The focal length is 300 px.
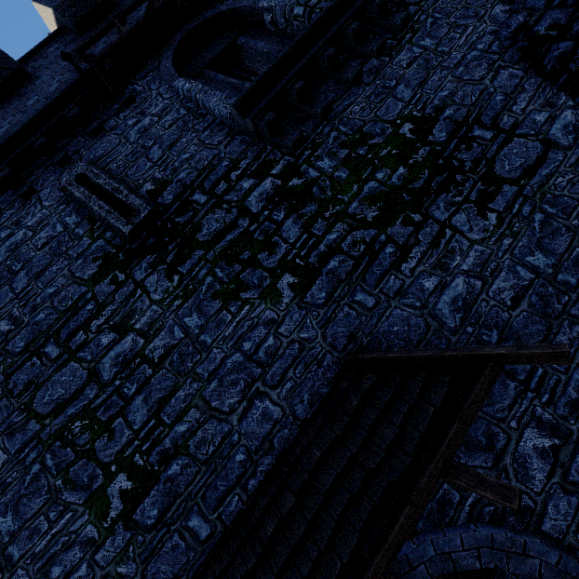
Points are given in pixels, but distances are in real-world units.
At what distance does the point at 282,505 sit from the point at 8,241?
7.02m

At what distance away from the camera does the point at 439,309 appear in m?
3.99

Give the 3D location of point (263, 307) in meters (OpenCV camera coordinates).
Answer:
(-0.38, 0.27, 4.47)

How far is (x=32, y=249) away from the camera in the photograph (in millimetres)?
5806

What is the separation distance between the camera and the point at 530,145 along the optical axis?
466cm

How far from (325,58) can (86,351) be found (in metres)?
6.72

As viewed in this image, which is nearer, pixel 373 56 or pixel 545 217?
pixel 545 217

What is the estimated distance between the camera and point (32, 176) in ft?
21.8

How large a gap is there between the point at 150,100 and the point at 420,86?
5.82 m

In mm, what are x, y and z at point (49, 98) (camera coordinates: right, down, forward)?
(-5554, -4433, 6959)

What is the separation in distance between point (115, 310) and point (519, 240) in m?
6.21

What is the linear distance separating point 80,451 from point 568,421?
613 centimetres

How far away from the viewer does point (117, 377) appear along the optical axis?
4478 mm

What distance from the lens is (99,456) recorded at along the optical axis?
13.4ft

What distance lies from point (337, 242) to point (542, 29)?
5.46 metres

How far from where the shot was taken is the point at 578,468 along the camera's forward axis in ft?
10.3

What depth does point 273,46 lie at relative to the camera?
7.42m

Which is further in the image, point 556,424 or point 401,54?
point 401,54

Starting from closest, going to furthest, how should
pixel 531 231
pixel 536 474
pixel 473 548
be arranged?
1. pixel 473 548
2. pixel 536 474
3. pixel 531 231

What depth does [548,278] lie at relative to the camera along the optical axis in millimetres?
3882

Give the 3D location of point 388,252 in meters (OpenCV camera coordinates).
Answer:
(1.48, -0.55, 4.43)

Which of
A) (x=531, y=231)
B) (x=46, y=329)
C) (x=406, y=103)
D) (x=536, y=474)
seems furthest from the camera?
(x=406, y=103)

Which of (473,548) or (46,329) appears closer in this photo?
(473,548)
